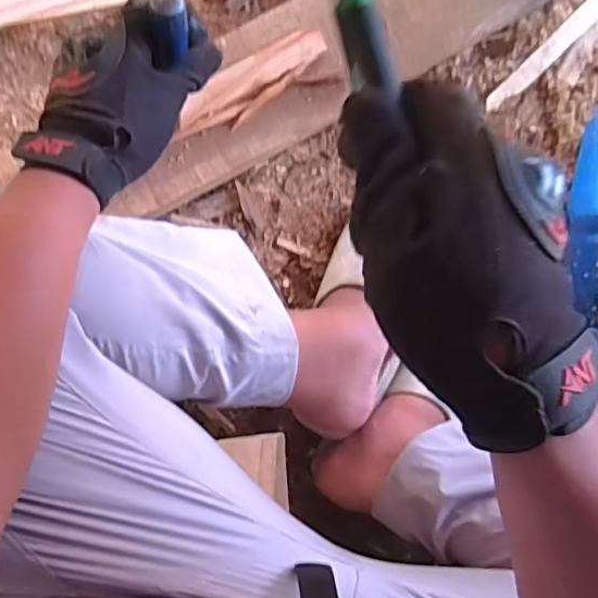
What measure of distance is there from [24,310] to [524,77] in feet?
2.046

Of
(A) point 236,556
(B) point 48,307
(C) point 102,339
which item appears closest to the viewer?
(B) point 48,307

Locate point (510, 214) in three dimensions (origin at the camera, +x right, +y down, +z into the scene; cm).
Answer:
(7.7, -3.0, 23.7)

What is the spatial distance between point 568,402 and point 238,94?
1.582 ft

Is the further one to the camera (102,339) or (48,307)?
(102,339)

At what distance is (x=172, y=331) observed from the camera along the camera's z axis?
48.1 cm

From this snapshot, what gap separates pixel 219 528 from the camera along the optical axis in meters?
0.410

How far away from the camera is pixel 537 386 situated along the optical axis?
9.30 inches

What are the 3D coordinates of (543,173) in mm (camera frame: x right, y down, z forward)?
(93, -47, 250)

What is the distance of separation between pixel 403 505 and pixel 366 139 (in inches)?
17.29

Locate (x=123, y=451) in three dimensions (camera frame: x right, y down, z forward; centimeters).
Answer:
(-12.1, 10.6, 40.3)

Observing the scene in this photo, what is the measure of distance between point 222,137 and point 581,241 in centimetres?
44.3

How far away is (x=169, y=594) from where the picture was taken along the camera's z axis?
367 millimetres

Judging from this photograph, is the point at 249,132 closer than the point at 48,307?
No

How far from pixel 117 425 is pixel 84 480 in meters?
0.043

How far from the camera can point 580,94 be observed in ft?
2.490

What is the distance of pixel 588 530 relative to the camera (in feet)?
0.848

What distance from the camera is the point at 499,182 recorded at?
0.781 ft

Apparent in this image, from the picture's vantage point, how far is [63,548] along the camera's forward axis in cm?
36.3

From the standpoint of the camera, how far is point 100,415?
1.321 feet

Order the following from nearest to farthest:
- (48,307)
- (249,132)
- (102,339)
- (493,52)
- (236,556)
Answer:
(48,307) < (236,556) < (102,339) < (249,132) < (493,52)

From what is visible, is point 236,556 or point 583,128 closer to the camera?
point 236,556

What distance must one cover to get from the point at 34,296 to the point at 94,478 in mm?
126
